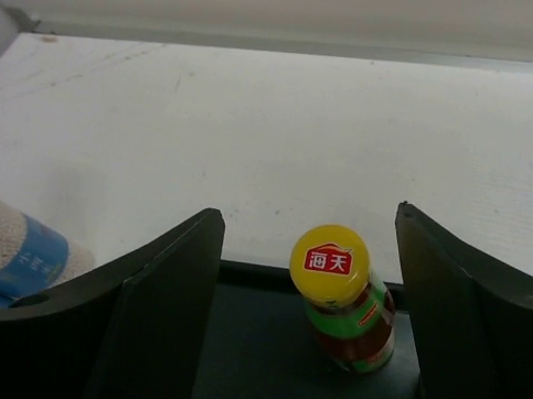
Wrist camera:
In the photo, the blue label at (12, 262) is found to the left of the gripper.
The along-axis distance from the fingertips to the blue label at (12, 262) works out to 0.068 m.
